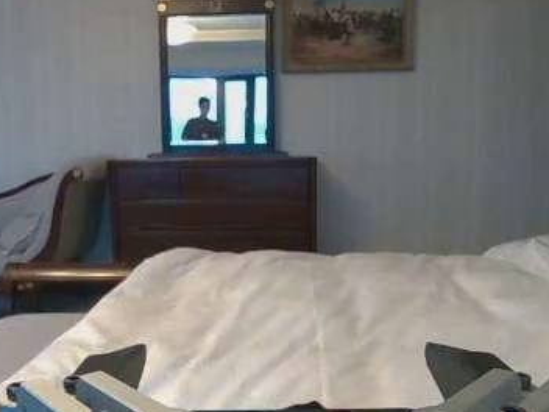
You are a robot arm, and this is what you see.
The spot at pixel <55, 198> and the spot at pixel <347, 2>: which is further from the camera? The spot at pixel <347, 2>.
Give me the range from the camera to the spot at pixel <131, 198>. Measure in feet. 11 feet.
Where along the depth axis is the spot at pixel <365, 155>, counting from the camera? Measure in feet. 13 feet.
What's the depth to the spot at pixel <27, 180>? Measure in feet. 13 feet.
